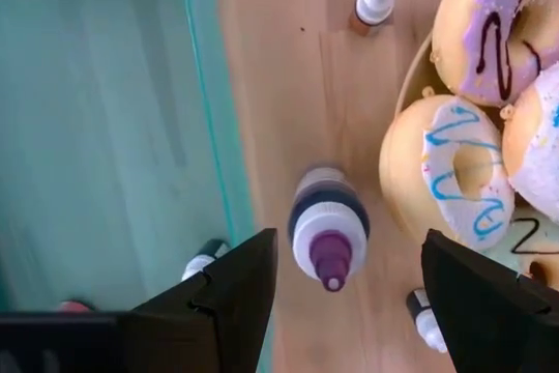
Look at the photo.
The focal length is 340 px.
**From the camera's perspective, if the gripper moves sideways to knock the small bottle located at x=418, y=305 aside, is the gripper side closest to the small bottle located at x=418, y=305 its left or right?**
right

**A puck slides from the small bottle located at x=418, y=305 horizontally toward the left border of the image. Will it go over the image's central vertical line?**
yes

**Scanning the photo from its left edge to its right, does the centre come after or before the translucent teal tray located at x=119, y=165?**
after

